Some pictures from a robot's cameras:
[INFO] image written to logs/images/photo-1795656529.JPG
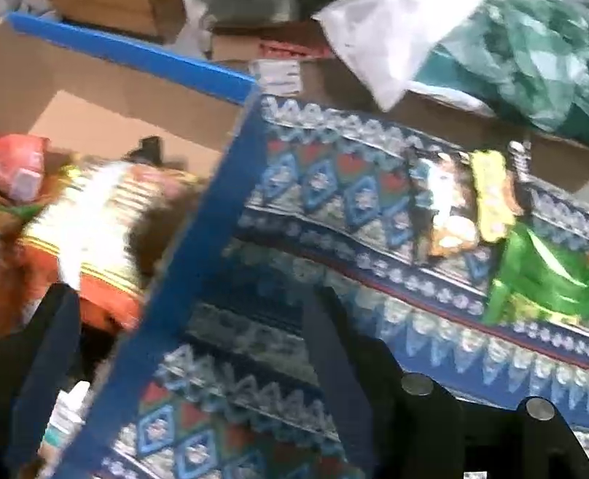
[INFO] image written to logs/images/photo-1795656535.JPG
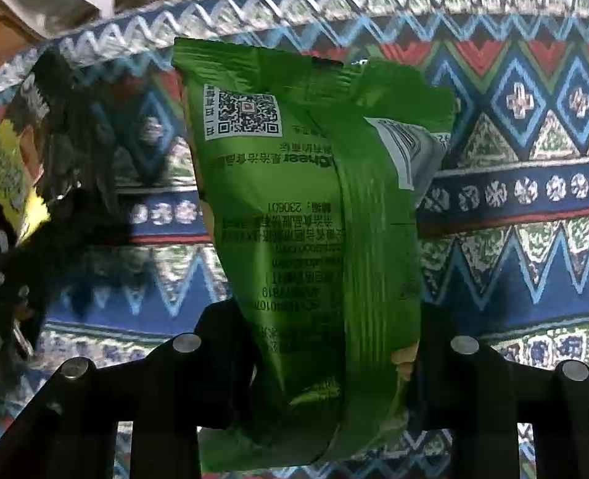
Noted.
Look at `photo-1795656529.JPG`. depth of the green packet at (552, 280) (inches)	10.8
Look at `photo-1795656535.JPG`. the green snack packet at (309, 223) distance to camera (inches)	3.1
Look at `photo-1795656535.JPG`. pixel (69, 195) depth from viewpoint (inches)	4.7
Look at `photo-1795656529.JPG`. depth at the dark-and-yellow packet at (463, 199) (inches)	12.1
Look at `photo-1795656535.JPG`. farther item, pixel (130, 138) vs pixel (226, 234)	pixel (130, 138)
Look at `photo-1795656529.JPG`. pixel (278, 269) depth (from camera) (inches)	12.1
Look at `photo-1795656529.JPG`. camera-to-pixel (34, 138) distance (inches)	11.0
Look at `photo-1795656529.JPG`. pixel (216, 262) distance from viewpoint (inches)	12.4
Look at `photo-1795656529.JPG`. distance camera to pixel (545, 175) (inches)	20.1
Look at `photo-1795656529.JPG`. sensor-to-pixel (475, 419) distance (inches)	3.3
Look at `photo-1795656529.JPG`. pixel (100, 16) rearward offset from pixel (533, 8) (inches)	16.1
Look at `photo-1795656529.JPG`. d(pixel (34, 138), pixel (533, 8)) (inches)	18.2
